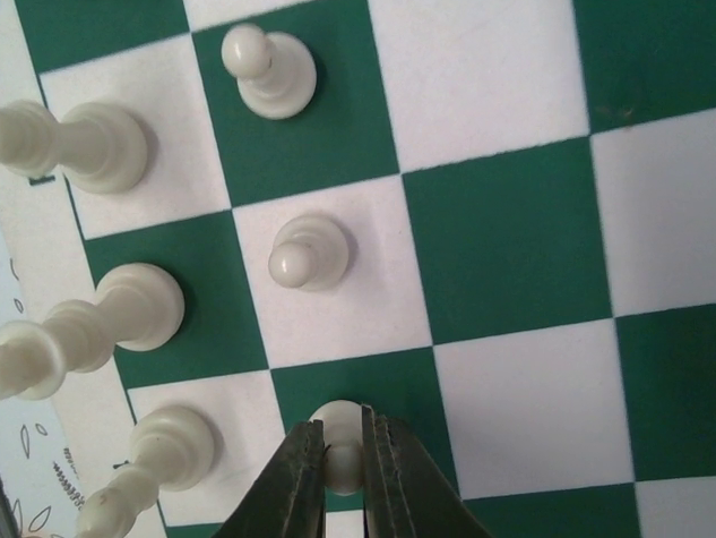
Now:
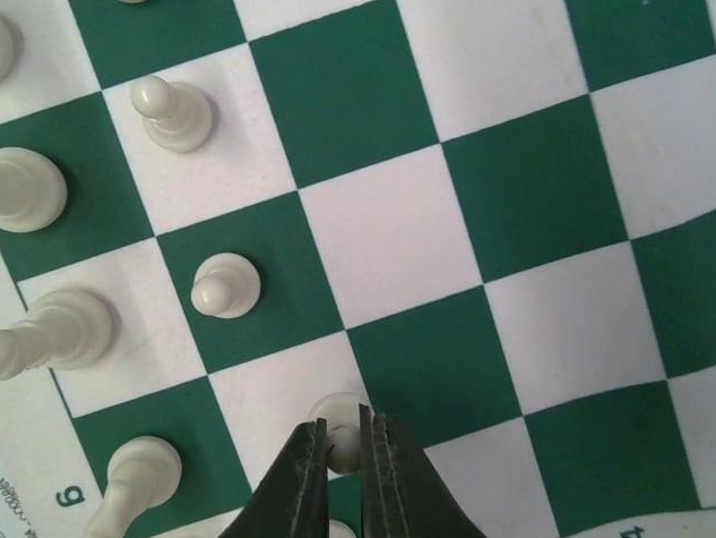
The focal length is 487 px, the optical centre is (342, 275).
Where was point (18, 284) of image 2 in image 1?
[129, 392]
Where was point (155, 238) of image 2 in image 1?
[269, 371]
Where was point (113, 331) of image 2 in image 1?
[215, 455]
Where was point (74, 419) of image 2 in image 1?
[167, 527]
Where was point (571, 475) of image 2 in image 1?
out of view
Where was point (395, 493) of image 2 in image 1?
on the gripper
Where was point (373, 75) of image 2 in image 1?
[545, 231]
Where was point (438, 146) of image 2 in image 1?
[609, 324]
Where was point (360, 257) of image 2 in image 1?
[490, 429]
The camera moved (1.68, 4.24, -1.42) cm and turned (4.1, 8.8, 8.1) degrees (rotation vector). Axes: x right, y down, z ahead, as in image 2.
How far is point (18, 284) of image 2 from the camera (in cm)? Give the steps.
Match in image 1: (129, 392)
Lens distortion: small
Corrected for the turn = (129, 392) rotated by (-4.1, -8.8, -8.1) degrees = (50, 479)
Parallax in y = 479 - 284 = 195 px
Pixels from centre = 479 - 275 = 204 px
Depth = (focal length * move down - pixels from centre * move ahead) / parallax = (487 * 4.24 - 204 * (-1.42)) / 195 = (2064.88 - (-289.68)) / 195 = 2354.56 / 195 = 12.1 cm
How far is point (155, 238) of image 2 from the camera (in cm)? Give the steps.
Match in image 1: (269, 371)
Lens distortion: small
Corrected for the turn = (269, 371) rotated by (-4.1, -8.8, -8.1) degrees = (206, 427)
Parallax in y = 427 - 238 = 189 px
Pixels from centre = 427 - 275 = 152 px
Depth = (focal length * move down - pixels from centre * move ahead) / parallax = (487 * 4.24 - 152 * (-1.42)) / 189 = (2064.88 - (-215.84)) / 189 = 2280.72 / 189 = 12.1 cm
